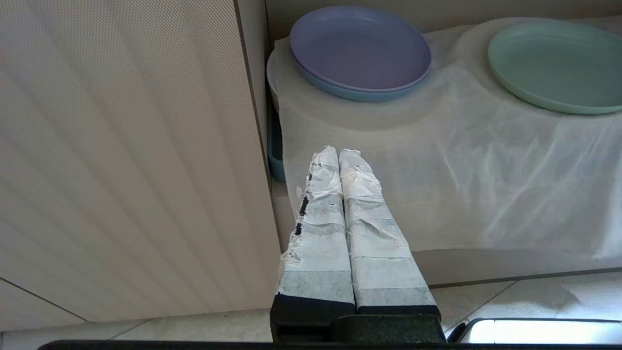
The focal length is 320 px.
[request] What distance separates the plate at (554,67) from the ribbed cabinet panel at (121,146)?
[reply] 56.1 cm.
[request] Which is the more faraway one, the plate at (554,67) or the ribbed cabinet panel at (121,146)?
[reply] The plate.
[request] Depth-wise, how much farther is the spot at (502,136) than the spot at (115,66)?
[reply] 13.3 cm.
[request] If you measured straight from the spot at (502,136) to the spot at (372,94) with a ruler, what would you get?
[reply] 16.4 cm.
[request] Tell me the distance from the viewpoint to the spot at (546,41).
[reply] 48.4 cm.
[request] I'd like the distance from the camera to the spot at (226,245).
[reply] 47.7 cm.
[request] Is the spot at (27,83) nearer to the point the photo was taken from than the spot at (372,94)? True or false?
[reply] True.
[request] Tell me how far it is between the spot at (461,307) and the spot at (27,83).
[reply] 80.0 cm.
